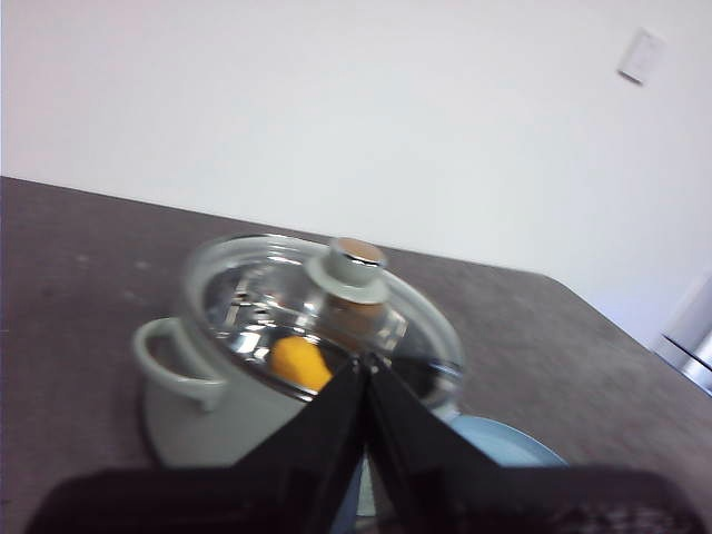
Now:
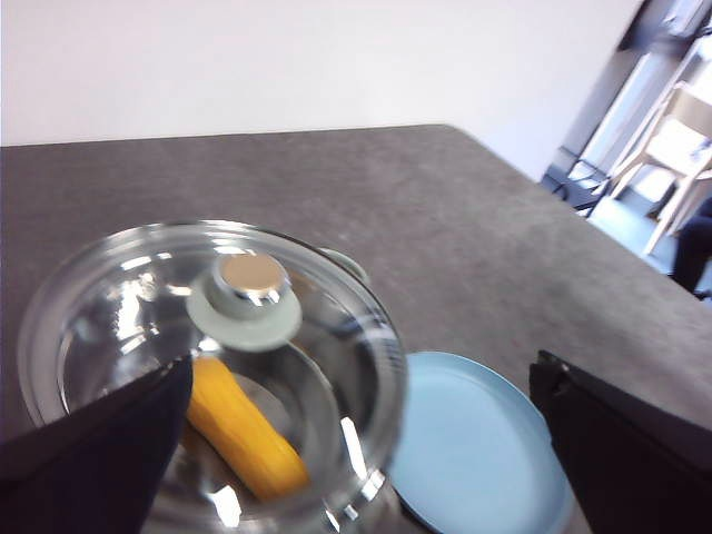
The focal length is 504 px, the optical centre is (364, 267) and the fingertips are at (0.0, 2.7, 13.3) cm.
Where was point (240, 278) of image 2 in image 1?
[351, 248]
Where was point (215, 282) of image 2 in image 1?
[330, 253]
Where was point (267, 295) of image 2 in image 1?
[368, 263]
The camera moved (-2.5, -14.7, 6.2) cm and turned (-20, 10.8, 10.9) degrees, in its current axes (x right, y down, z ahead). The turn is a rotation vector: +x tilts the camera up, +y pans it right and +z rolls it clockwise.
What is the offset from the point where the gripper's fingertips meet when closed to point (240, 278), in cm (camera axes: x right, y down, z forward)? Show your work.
In image 1: (351, 248)
Lens distortion: small
Corrected for the turn = (351, 248) rotated by (20, -10.8, -10.9) degrees = (227, 72)
Parallax in y = 72 − 278 = -206 px
Pixels from centre = 72 − 267 = -195 px
Depth = (focal length × move down − pixels from centre × move ahead) ÷ parallax = (504 × (-14.7) − (-195) × 6.2) ÷ (-206) = (-7408.8 − (-1209)) ÷ (-206) = -6199.8 ÷ (-206) = 30.1 cm
Right of the camera = (x − centre x) × depth ÷ focal length = (240 − 364) × 30.1 ÷ 504 = -7.4 cm
Down from the camera = (y − centre y) × depth ÷ focal length = (278 − 267) × 30.1 ÷ 504 = 0.7 cm
From the fingertips = (right, down, depth) − fingertips = (-7.4, 0.7, 30.1) − (0.0, 2.7, 13.3) = (-7.4, -2.0, 16.8) cm
If I closed now, would that point be between the fingertips? no
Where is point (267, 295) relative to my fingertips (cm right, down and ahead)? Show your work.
In image 1: (368, 263)
Lens distortion: small
Corrected for the turn = (368, 263) rotated by (20, -10.8, -10.9) degrees = (250, 87)
Parallax in y = 87 − 295 = -208 px
Pixels from centre = 87 − 267 = -180 px
Depth = (focal length × move down − pixels from centre × move ahead) ÷ parallax = (504 × (-14.7) − (-180) × 6.2) ÷ (-208) = (-7408.8 − (-1116)) ÷ (-208) = -6292.8 ÷ (-208) = 30.3 cm
Right of the camera = (x − centre x) × depth ÷ focal length = (267 − 364) × 30.3 ÷ 504 = -5.8 cm
Down from the camera = (y − centre y) × depth ÷ focal length = (295 − 267) × 30.3 ÷ 504 = 1.7 cm
From the fingertips = (right, down, depth) − fingertips = (-5.8, 1.7, 30.3) − (0.0, 2.7, 13.3) = (-5.8, -1.0, 17.0) cm
If I closed now, would that point be between the fingertips? no
